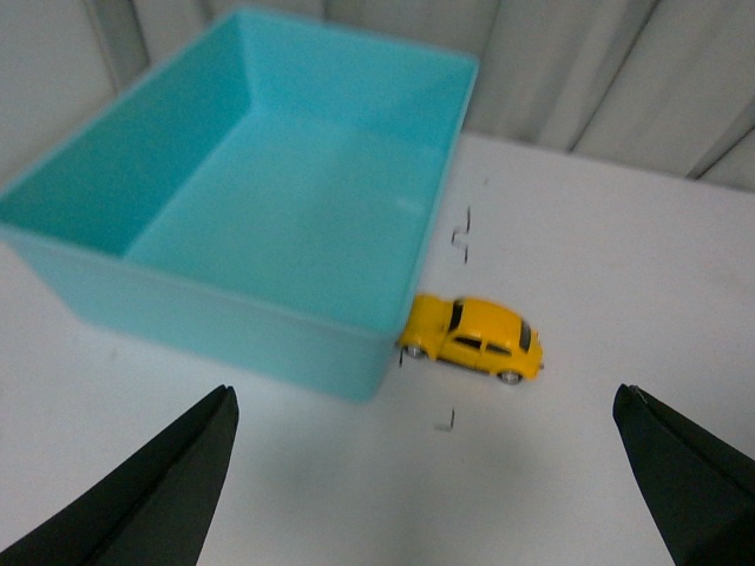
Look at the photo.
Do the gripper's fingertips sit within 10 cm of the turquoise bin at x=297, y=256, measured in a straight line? No.
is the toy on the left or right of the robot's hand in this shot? right
